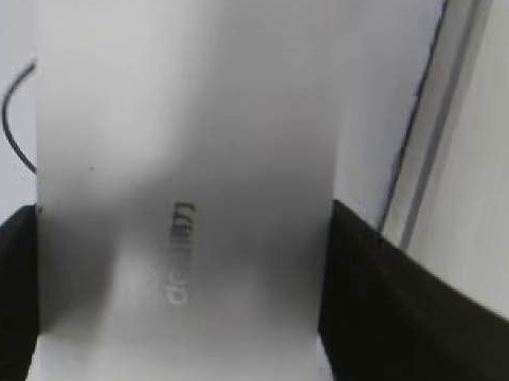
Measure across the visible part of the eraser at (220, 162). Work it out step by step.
True size ≈ 6.1 cm
Opposite edges: (37, 157), (333, 166)
Apparent size = √((333 - 37)² + (166 - 157)²) = 296 px
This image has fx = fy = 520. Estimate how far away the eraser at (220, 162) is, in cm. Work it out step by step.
Distance = focal length × true size / apparent size = 520 × 6.1 / 296 = 10.7 cm
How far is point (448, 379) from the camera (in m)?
0.06
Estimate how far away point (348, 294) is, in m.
0.10
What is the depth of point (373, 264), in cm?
8.9
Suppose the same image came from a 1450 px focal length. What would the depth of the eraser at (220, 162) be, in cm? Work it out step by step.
Distance = focal length × true size / apparent size = 1450 × 6.1 / 296 = 29.9 cm
